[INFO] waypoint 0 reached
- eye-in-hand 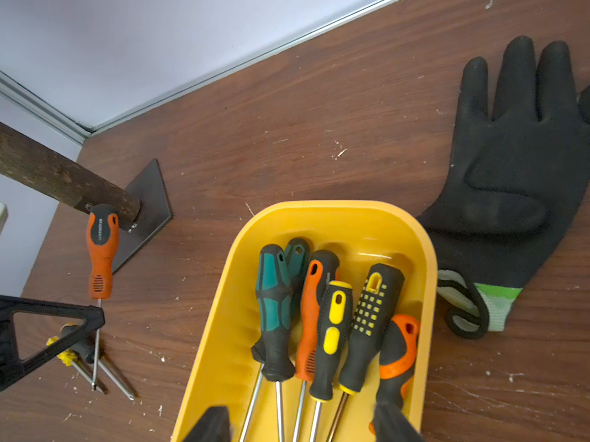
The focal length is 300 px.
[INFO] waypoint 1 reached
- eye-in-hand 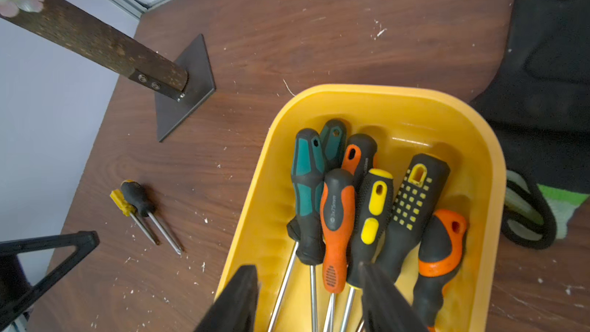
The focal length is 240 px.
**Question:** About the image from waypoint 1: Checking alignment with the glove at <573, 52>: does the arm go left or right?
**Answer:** right

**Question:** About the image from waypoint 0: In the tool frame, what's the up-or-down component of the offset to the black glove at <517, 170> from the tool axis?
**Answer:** 4.1 centimeters up

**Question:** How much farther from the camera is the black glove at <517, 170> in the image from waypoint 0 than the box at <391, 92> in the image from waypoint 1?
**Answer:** 5.2 centimeters

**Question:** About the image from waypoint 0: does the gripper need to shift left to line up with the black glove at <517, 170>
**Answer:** no

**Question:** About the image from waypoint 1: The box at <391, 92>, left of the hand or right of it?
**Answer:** right

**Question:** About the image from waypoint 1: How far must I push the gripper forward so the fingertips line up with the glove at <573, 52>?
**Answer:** 11.2 centimeters

